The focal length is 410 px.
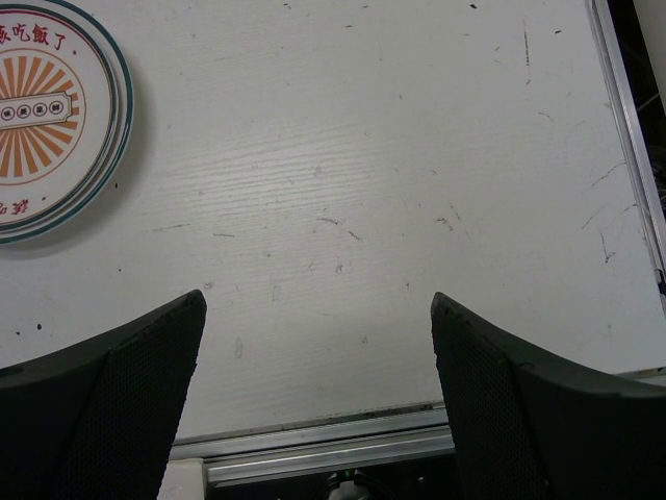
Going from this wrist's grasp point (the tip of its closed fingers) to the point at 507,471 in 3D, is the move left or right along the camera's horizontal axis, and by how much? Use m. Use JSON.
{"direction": "right", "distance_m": 0.043}

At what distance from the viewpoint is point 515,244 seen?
11.80 inches

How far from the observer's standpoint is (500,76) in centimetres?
31.6

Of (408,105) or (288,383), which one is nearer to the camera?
(288,383)

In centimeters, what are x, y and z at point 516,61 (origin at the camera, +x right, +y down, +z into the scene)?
(14.4, -15.2, 31.7)

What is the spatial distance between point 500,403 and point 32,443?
0.287ft

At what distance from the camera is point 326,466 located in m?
0.28

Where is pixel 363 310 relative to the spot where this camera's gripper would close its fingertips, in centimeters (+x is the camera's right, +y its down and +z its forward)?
(2.8, 2.3, 14.8)

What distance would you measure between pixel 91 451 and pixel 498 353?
0.09 meters

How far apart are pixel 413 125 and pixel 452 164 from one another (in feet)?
0.14

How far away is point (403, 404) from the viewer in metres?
0.29

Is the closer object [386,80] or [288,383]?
[288,383]

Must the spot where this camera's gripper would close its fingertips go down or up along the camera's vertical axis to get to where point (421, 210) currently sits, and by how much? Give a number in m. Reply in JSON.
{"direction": "up", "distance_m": 0.050}

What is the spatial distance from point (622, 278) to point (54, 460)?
0.34 meters

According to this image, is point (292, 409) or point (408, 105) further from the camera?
point (408, 105)

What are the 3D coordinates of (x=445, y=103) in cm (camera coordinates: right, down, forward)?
(8.7, -11.8, 31.4)

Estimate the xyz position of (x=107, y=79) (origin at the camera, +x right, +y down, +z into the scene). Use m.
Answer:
(-0.171, -0.134, 0.305)

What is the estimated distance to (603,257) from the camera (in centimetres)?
29.7

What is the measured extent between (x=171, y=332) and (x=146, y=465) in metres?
0.03

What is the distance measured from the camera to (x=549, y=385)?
0.226 feet

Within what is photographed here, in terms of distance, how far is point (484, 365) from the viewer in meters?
0.10

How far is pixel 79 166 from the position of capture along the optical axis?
0.30 m

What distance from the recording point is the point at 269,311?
0.30m

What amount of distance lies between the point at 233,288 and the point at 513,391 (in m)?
0.25

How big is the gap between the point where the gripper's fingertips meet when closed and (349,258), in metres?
0.15
